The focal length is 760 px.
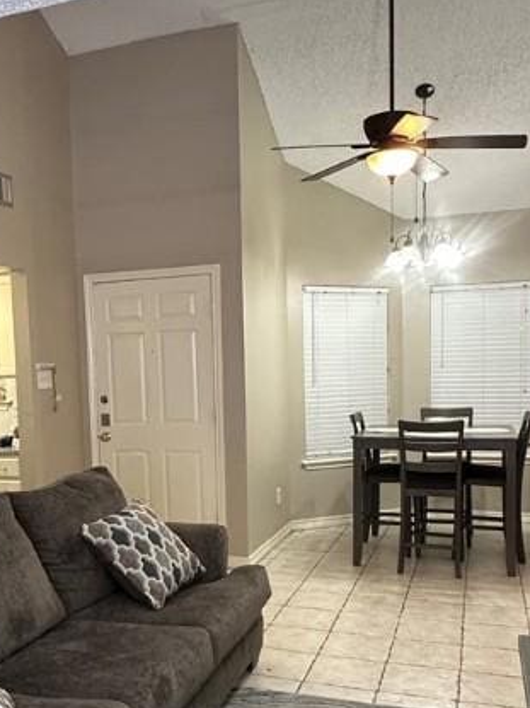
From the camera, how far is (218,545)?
3.43 meters

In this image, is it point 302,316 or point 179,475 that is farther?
point 302,316

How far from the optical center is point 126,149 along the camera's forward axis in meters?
5.56

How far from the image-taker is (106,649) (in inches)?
97.7

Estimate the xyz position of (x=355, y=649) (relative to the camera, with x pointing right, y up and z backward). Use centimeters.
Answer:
(45, -148, -375)

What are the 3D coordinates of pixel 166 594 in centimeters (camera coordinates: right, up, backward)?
(-40, -98, -300)

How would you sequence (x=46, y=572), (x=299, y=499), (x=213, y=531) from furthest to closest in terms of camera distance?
(x=299, y=499) → (x=213, y=531) → (x=46, y=572)

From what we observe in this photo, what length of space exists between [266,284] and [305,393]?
1189mm

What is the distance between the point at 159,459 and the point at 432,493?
1921mm

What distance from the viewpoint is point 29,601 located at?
262 cm

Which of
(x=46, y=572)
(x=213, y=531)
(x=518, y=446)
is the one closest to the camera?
(x=46, y=572)

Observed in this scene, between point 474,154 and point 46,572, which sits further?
point 474,154

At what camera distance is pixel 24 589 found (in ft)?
8.60

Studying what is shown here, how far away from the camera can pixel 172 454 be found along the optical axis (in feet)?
17.8

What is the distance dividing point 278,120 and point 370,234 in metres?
1.48

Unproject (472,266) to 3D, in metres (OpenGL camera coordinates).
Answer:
(1.82, 0.74, -7.07)

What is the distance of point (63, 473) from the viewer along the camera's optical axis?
17.3 ft

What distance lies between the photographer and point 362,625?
13.5ft

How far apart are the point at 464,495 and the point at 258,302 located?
2.06 metres

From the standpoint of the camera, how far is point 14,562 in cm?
264

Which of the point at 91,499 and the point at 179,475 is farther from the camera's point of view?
the point at 179,475

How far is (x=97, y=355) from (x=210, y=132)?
176 cm

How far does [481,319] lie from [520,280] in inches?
17.8
